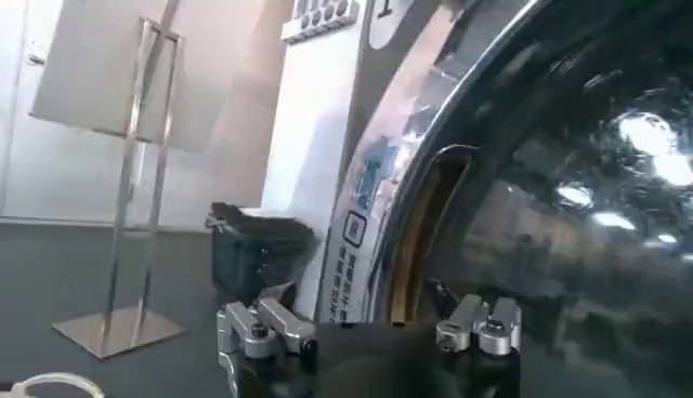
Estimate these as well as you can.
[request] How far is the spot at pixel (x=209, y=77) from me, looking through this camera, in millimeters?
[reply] 1276 millimeters.
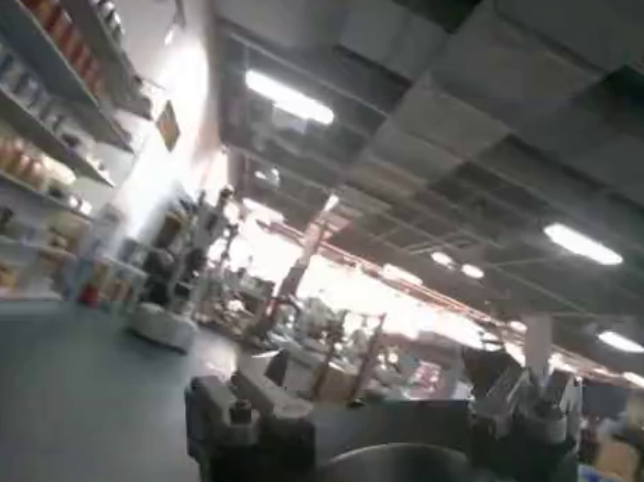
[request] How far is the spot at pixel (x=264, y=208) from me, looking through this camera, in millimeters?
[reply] 8789 millimeters.
